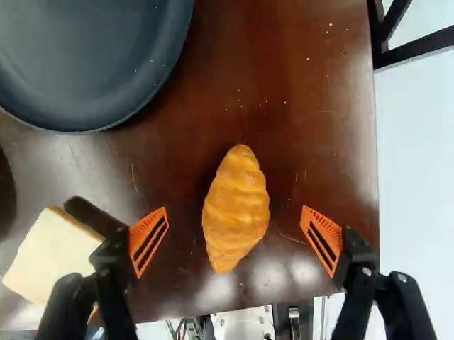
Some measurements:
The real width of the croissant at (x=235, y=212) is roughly 62 mm.
